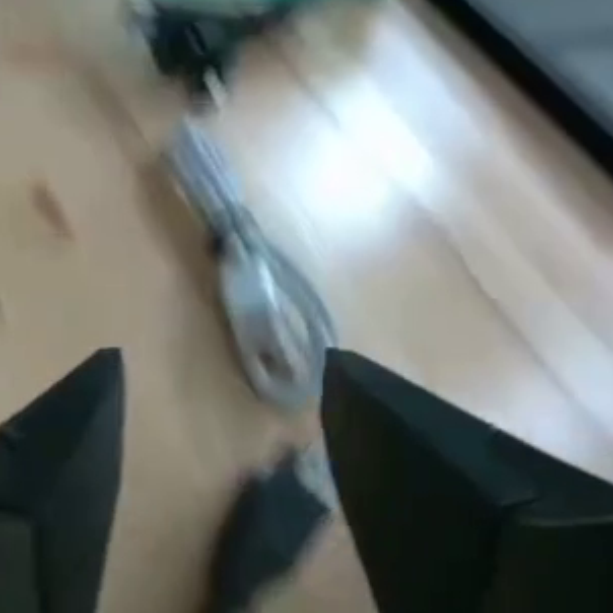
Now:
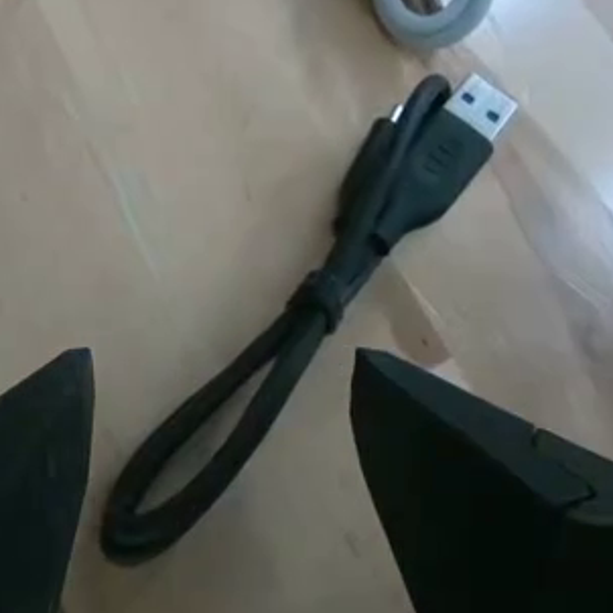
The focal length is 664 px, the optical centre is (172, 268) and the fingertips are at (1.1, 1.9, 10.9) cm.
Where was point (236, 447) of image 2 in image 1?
out of view
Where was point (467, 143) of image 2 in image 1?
[307, 503]
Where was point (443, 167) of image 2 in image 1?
[288, 523]
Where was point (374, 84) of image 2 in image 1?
[245, 438]
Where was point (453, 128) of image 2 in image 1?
[298, 490]
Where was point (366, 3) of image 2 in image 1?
[238, 366]
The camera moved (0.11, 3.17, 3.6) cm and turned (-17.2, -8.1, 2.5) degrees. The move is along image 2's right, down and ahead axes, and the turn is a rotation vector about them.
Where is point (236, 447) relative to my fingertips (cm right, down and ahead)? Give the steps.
In image 1: out of view, so can't triangulate
Depth by eye ≈ 10.9 cm
Right of the camera = (x − centre x) × depth / focal length = (236 − 172) × 10.9 / 664 = 1.1 cm
Down from the camera = (y − centre y) × depth / focal length = (447 − 268) × 10.9 / 664 = 2.9 cm
Offset = (right, down, depth) − fingertips = (1.1, 2.9, 10.9) − (1.1, 1.9, 10.9) = (0.0, 1.0, 0.0) cm
Would the fingertips close on that exact spot? maybe
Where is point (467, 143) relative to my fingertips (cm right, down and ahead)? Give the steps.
In image 1: (307, 503)
Lens distortion: small
Without the rotation = (307, 503) rotated by (17.2, 8.1, -2.5) degrees = (404, 291)
Disparity in y = 291 − 143 = 148 px
Pixels from centre = 291 − 268 = 23 px
Depth = (focal length × move down − pixels from centre × move ahead) / disparity = (664 × 3.17 − 23 × 3.6) / 148 = (2104.88 − 82.8) / 148 = 2022.08 / 148 = 13.7 cm
Right of the camera = (x − centre x) × depth / focal length = (467 − 172) × 13.7 / 664 = 6.1 cm
Down from the camera = (y − centre y) × depth / focal length = (143 − 268) × 13.7 / 664 = -2.6 cm
Offset = (right, down, depth) − fingertips = (6.1, -2.6, 13.7) − (1.1, 1.9, 10.9) = (5.0, -4.5, 2.8) cm
Would the fingertips close on that exact spot? no
